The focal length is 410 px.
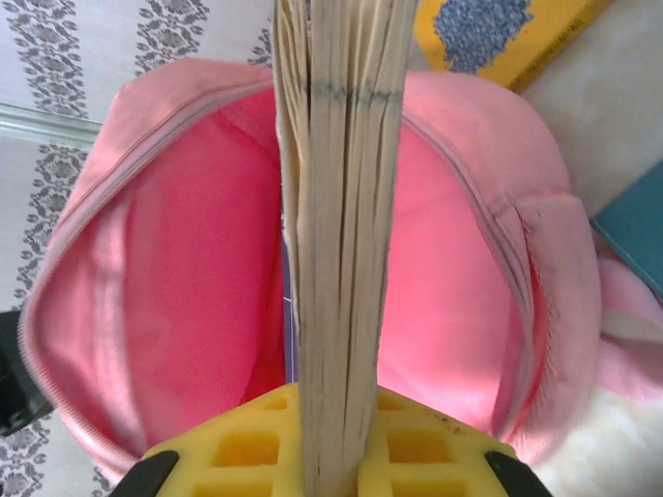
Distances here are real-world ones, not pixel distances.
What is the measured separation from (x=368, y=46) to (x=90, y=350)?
0.193 meters

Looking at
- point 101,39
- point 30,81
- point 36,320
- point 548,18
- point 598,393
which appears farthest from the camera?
point 30,81

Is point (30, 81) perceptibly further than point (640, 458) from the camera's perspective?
Yes

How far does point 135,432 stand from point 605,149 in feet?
0.922

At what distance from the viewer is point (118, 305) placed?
19.5 centimetres

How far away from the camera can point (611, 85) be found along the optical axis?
0.716ft

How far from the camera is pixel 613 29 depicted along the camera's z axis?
0.721 ft

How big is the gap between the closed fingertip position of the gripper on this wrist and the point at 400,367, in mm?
190

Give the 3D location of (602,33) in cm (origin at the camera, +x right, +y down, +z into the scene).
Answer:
(15.1, -12.3, 22.5)

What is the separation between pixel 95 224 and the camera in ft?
0.640

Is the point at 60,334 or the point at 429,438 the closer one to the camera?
the point at 429,438

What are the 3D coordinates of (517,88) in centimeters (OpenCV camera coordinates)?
(12.3, -10.9, 26.7)

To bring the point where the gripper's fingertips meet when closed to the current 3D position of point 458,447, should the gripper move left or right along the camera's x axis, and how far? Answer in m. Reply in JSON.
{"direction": "right", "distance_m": 0.020}

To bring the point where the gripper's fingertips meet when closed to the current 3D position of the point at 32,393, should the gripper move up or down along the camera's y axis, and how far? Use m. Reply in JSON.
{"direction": "down", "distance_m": 0.042}

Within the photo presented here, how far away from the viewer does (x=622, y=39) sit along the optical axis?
216mm

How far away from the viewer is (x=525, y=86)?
0.266 metres

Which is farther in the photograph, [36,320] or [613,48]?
[613,48]

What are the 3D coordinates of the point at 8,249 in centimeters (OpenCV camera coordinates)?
(-49.5, -0.6, 61.8)

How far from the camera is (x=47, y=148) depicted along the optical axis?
2.184 feet

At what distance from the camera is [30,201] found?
642 mm

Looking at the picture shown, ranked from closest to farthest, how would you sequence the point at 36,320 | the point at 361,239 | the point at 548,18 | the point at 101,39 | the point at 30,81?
the point at 361,239 < the point at 36,320 < the point at 548,18 < the point at 101,39 < the point at 30,81

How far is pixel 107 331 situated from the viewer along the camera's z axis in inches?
7.53

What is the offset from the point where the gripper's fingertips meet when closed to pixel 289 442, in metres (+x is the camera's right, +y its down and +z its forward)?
(-0.007, -0.005, -0.028)

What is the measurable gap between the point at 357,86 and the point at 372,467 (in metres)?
0.054

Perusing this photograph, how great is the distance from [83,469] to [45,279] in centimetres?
59.1

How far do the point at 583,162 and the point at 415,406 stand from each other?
21.1 cm

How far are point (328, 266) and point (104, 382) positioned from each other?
18.0 centimetres
